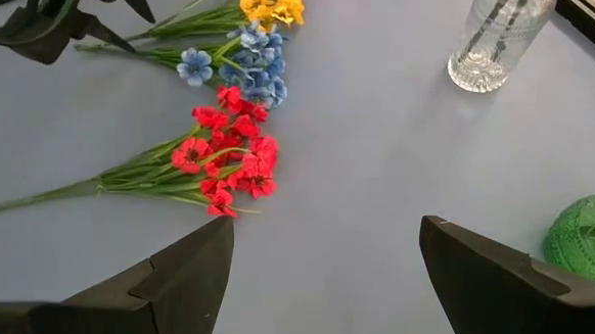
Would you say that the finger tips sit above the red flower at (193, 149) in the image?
No.

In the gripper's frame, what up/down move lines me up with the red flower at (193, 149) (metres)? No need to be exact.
Down by 0.03 metres.

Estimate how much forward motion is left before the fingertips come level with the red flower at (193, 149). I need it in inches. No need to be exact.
8 inches.

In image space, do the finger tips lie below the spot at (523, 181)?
Yes.

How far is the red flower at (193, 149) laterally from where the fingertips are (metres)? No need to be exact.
Left by 0.11 metres.

